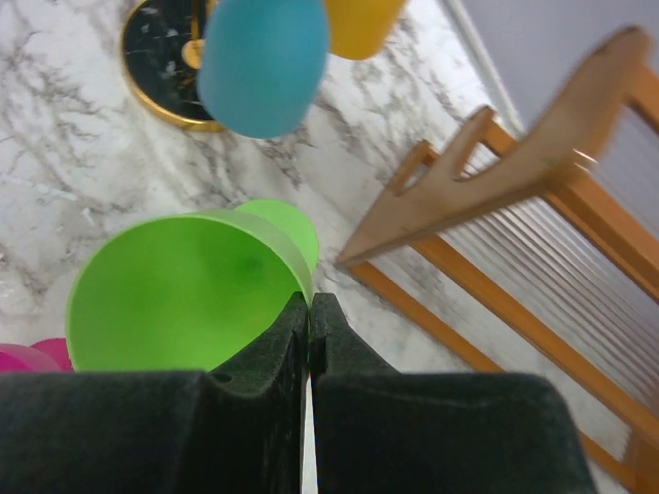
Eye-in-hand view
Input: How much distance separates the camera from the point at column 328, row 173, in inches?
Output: About 18.5 in from the camera.
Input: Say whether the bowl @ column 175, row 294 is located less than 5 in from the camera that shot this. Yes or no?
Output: No
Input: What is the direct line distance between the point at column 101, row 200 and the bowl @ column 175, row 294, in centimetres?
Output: About 27.1 cm.
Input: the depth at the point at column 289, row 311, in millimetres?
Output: Maybe 120 mm.
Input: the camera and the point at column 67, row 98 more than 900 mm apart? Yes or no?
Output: No
